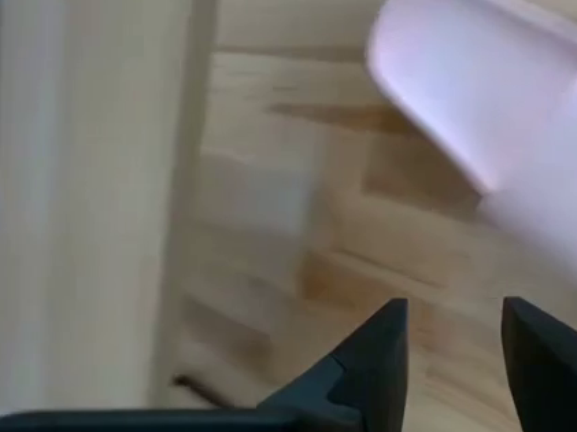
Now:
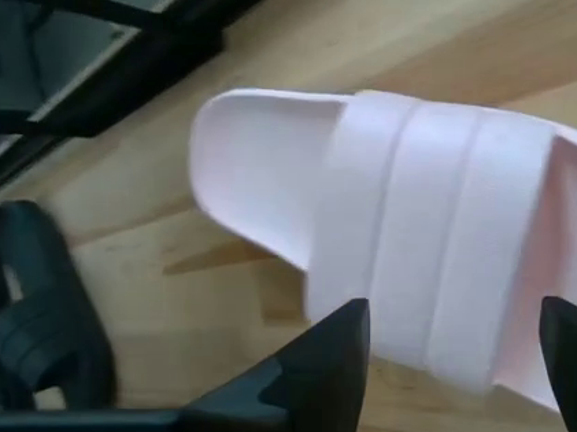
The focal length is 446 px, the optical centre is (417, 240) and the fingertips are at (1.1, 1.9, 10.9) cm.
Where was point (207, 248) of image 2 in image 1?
[329, 104]
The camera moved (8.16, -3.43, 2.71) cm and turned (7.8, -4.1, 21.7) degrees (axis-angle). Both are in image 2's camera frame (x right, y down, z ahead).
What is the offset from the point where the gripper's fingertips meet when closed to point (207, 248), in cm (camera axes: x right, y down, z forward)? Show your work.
Same point in image 1: (329, 104)
Lens distortion: small
Without the rotation = (329, 104) rotated by (-7.8, 4.1, -21.7) degrees = (332, 202)
Disparity in x = 332 - 207 = 125 px
Pixels from centre = 332 - 417 = -85 px
Depth = (focal length · move right - pixels from centre · move ahead) / disparity = (446 · 8.16 - (-85) · 2.71) / 125 = (3639.36 - (-230.35)) / 125 = 3869.71 / 125 = 31.0 cm
Right of the camera = (x - centre x) · depth / focal length = (207 - 417) · 31.0 / 446 = -14.6 cm
Down from the camera = (y - centre y) · depth / focal length = (248 - 240) · 31.0 / 446 = 0.6 cm
Offset = (right, down, depth) - fingertips = (-14.6, 0.6, 31.0) - (1.1, 1.9, 10.9) = (-15.7, -1.3, 20.1) cm
If I closed now, would that point be between the fingertips? no
